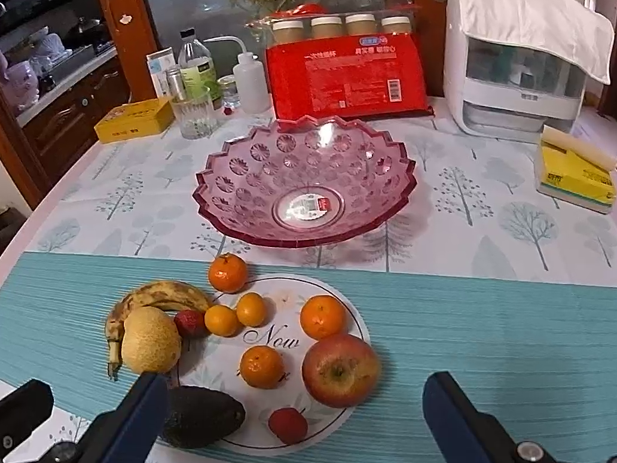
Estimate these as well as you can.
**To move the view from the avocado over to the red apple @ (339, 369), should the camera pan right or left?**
right

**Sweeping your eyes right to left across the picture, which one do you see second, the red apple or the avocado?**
the avocado

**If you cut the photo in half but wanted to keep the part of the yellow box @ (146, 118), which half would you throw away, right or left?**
right

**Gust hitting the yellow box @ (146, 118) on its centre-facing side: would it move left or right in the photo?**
left

